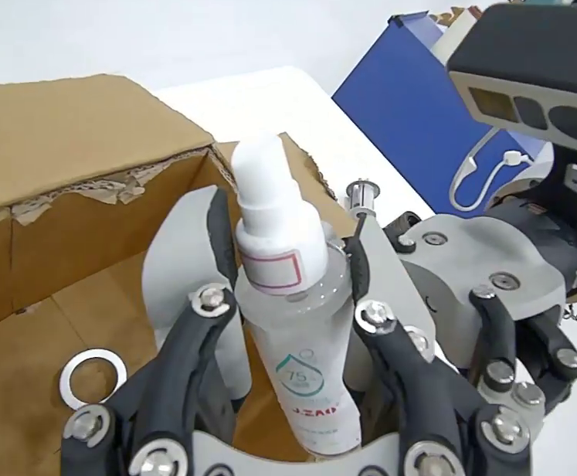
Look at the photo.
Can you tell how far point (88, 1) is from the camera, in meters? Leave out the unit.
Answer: 1.548
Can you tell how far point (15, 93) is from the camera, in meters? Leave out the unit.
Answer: 0.245
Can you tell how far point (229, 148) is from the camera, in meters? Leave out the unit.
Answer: 0.316
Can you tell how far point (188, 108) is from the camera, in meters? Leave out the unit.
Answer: 0.550
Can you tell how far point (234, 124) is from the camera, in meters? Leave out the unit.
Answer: 0.589
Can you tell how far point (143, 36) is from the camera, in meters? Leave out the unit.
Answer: 1.630
